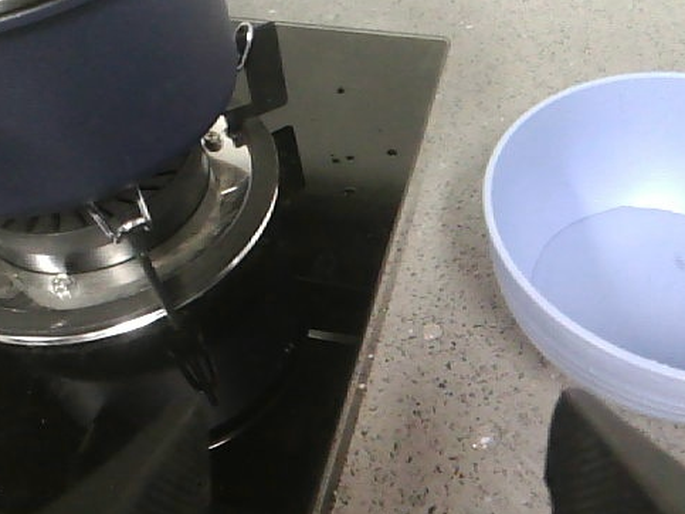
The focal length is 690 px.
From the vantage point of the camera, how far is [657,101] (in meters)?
0.283

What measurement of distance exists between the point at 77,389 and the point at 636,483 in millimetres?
253

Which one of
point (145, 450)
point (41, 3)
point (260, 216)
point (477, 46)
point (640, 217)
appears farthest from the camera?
point (477, 46)

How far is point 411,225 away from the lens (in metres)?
0.340

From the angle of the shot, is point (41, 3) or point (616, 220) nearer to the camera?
point (41, 3)

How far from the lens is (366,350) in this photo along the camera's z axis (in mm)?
295

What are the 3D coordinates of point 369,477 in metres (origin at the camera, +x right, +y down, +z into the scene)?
(0.010, 0.082, 0.259)

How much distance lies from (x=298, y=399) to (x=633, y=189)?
0.570ft

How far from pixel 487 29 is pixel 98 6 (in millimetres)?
287

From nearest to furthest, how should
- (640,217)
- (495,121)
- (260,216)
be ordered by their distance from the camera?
(640,217) < (260,216) < (495,121)

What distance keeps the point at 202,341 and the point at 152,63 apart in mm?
115

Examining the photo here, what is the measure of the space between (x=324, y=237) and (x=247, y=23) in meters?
0.110

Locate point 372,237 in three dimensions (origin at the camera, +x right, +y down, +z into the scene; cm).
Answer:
(1.4, -0.9, 32.9)

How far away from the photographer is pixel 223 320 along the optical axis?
30.5 cm

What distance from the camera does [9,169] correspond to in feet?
0.804

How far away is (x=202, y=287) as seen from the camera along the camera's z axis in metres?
0.314

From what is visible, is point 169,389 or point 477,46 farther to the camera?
point 477,46

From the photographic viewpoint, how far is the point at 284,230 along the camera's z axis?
33.7cm

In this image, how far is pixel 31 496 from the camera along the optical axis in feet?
0.859

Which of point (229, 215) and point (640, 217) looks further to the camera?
point (229, 215)

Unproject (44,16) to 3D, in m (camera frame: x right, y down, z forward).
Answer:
(-0.087, -0.070, 0.211)

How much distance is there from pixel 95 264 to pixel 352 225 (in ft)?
0.384

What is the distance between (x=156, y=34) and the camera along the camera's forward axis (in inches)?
9.61
